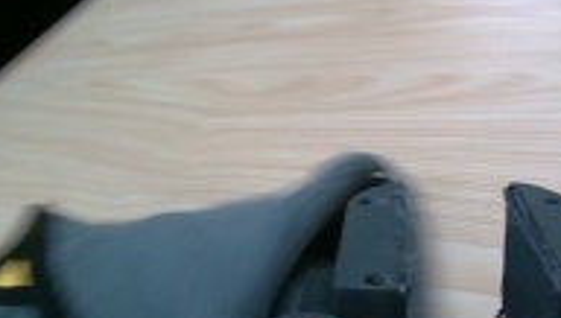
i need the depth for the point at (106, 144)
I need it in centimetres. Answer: The camera is 46.5 centimetres from the point at (106, 144).
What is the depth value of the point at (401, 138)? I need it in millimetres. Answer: Roughly 294 millimetres.
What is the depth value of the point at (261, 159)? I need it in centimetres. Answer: 34.6 centimetres or so.
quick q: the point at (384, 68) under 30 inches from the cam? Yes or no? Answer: Yes.
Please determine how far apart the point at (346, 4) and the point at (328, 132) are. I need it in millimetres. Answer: 142 millimetres or so.
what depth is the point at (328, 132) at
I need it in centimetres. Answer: Around 33.1 centimetres.
